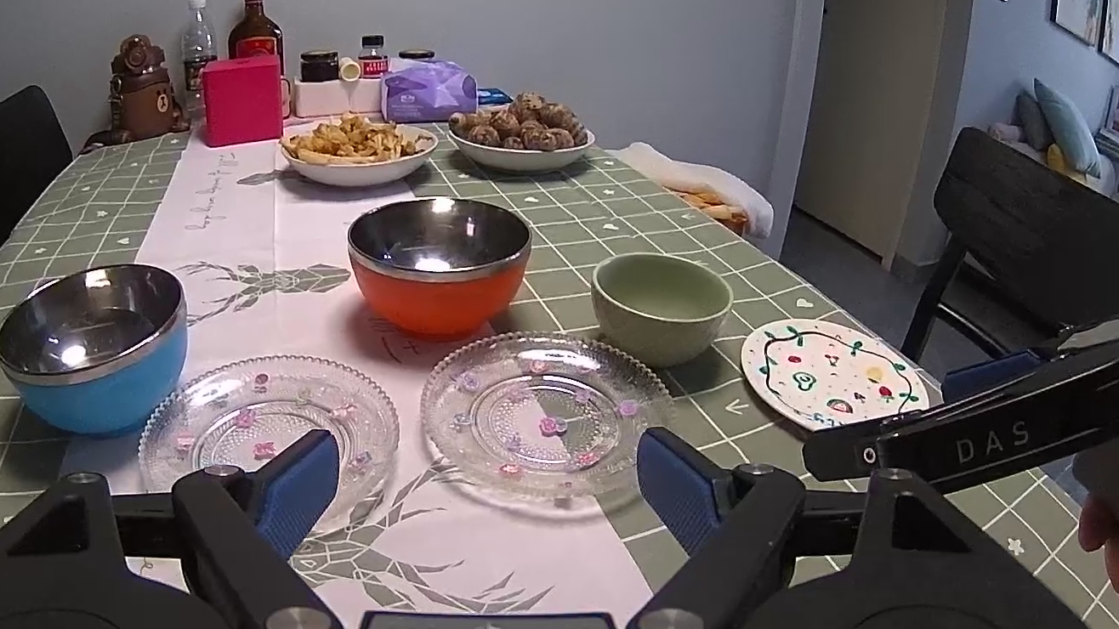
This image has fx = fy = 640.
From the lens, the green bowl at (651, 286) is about 45.9 centimetres away.
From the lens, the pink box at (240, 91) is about 84.8 centimetres away.
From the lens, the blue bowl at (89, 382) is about 28.5 centimetres away.
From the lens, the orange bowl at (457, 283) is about 39.2 centimetres away.
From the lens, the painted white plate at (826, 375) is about 40.7 centimetres away.
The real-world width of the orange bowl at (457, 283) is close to 11.2 centimetres.
